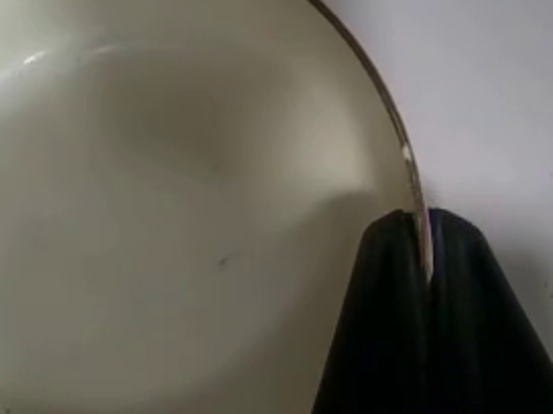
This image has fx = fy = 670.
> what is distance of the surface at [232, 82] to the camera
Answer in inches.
Approx. 6.8 in
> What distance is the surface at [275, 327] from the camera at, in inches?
Approx. 6.6 in
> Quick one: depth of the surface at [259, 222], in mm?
Approx. 173 mm
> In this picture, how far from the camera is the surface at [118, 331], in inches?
Approx. 7.1 in
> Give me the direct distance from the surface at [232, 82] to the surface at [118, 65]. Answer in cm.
Approx. 3.2 cm
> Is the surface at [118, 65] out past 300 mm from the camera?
No
